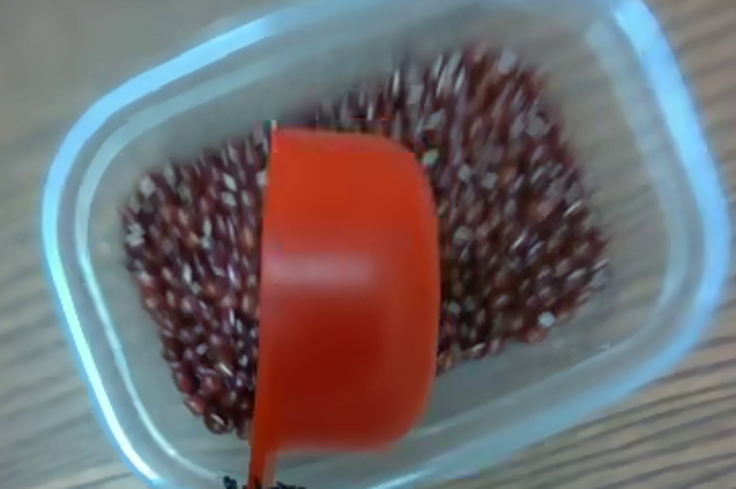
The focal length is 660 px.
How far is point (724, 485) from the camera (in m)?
0.228
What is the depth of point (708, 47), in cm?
22.9
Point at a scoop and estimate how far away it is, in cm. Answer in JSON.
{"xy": [349, 237], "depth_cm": 10.4}
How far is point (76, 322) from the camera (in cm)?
15.9
